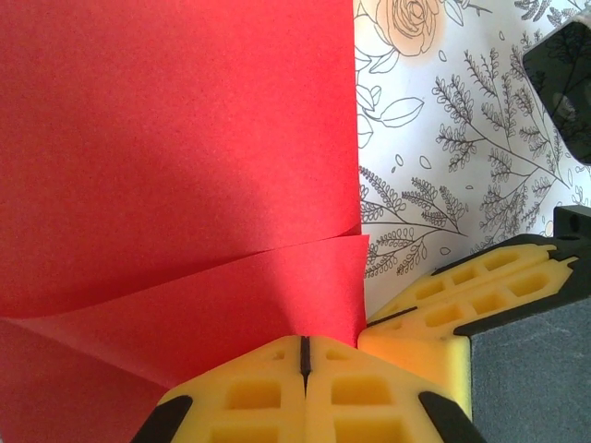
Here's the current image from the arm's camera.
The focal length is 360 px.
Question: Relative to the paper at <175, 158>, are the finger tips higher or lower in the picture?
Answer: lower

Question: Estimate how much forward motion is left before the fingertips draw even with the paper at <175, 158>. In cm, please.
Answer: approx. 1 cm

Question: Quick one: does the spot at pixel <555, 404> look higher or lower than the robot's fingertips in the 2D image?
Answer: lower

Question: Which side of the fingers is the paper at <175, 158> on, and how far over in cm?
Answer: 3 cm left

